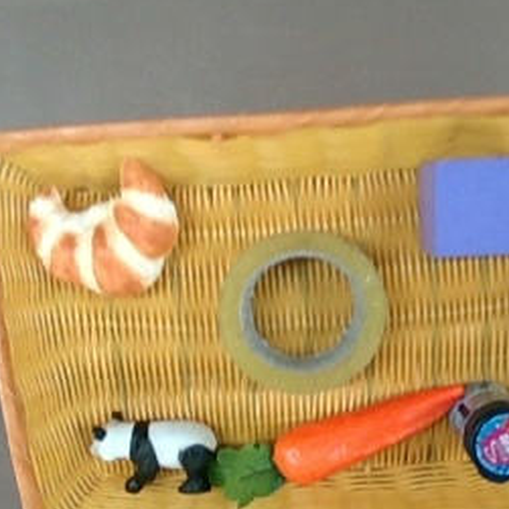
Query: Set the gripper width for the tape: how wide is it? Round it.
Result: 4 in
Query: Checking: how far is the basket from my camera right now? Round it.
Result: 23 in
